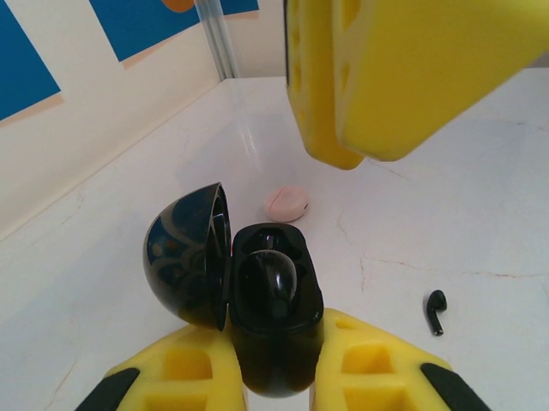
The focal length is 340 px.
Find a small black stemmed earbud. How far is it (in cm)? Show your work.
Location: (437, 301)
Edge pixels: (432, 332), (439, 290)
Apparent size = sqrt((439 - 432)^2 + (332 - 290)^2) = 43 px
Real size ≈ 3.1 cm
Distance = focal length * real size / apparent size = 340 * 3.1 / 43 = 24.5 cm
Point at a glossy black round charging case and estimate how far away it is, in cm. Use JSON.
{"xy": [273, 287], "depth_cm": 7.2}
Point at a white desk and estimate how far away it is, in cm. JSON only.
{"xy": [489, 215], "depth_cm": 31.5}
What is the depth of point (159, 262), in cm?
7.1
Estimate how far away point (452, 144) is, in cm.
41.3
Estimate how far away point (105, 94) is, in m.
0.600
